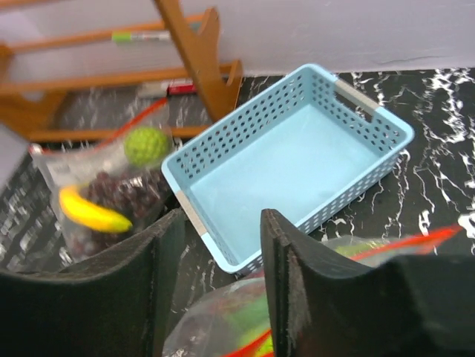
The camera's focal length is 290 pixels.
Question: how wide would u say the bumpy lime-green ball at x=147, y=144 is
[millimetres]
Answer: 77 millimetres

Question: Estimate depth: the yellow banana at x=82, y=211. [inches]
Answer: 17.0 inches

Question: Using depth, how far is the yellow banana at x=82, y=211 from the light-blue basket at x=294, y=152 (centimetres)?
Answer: 34.4 centimetres

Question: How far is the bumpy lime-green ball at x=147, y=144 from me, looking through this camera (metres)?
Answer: 0.490 metres

